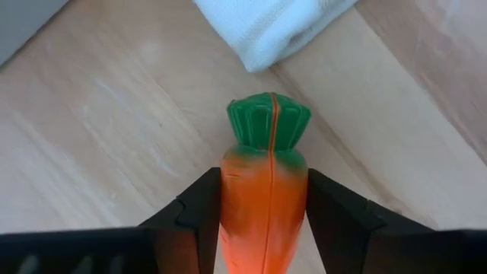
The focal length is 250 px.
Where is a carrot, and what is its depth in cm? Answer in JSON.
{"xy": [264, 170], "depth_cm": 8.4}
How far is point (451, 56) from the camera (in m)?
0.11
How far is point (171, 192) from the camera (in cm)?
13.1
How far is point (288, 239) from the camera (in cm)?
8.8
